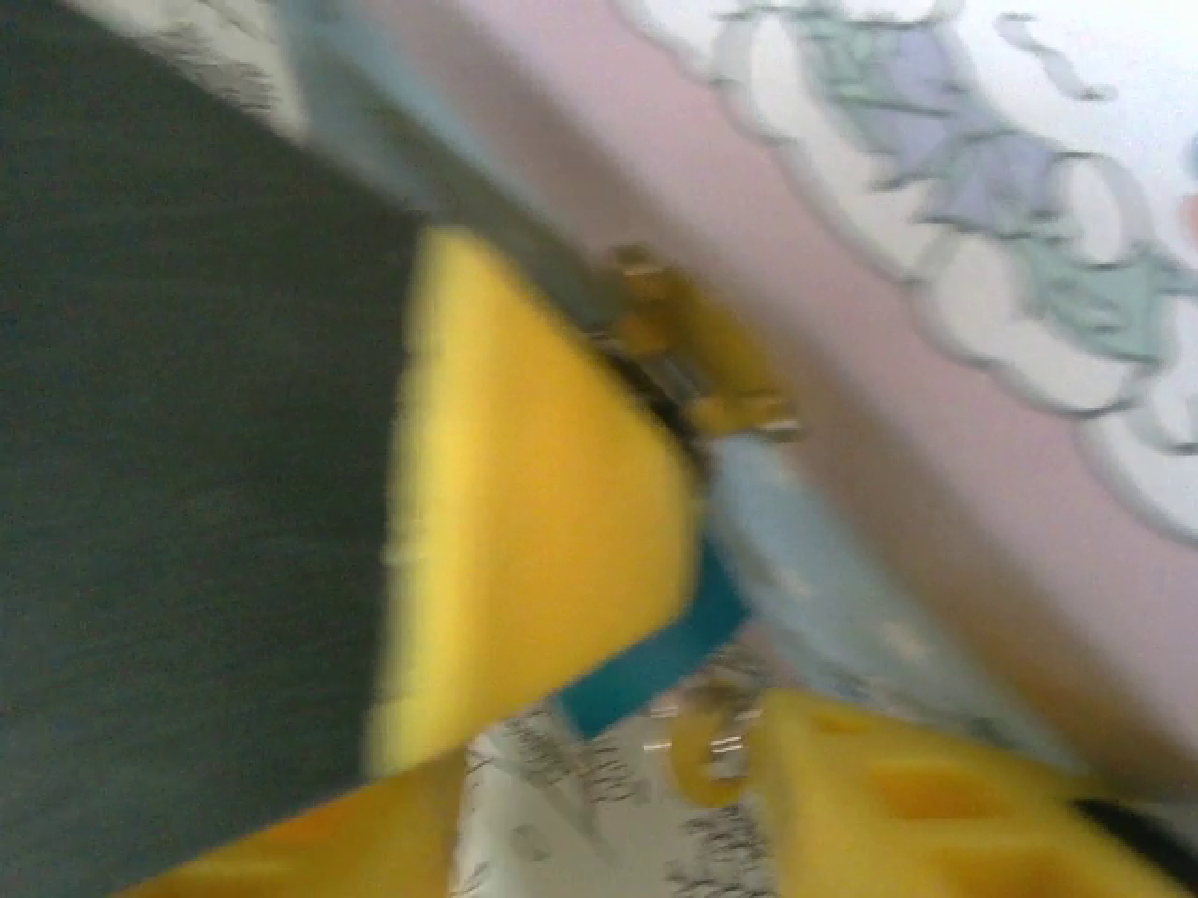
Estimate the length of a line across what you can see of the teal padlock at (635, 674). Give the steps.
Actual span ≈ 2.3 cm
Opposite edges: (582, 734), (729, 572)
Span in pixels = √((729 − 582)² + (734 − 572)²) = 219 px
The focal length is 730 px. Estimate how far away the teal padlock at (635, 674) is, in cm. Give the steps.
Distance = focal length × actual span ÷ span in pixels = 730 × 2.3 ÷ 219 = 7.7 cm
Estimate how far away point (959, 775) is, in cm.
6.9
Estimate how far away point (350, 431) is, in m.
0.044
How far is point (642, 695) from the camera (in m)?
0.071
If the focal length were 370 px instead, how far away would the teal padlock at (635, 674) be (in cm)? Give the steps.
Distance = focal length × actual span ÷ span in pixels = 370 × 2.3 ÷ 219 = 3.9 cm
